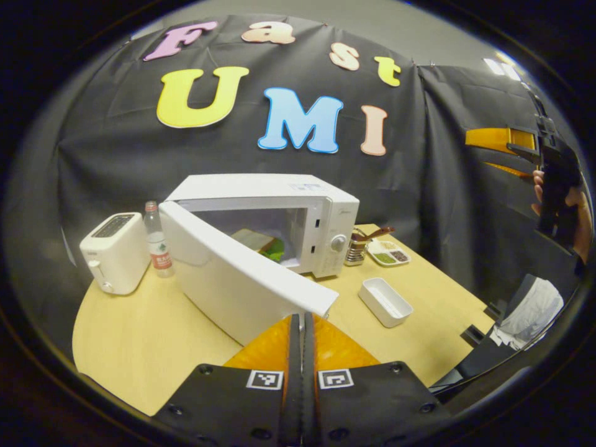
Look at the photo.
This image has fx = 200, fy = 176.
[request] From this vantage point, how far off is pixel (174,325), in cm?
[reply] It's about 31.8 centimeters away.
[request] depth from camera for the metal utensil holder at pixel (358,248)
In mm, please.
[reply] Somewhere near 625 millimeters.
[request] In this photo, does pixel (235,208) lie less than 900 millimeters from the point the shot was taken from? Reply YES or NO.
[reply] YES
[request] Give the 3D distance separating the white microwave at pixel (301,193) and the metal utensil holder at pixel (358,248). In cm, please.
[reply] They're about 30.5 centimeters apart.
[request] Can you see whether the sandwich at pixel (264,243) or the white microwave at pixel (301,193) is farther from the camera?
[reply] The sandwich is further.
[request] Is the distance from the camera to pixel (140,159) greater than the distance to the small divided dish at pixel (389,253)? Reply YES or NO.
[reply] NO
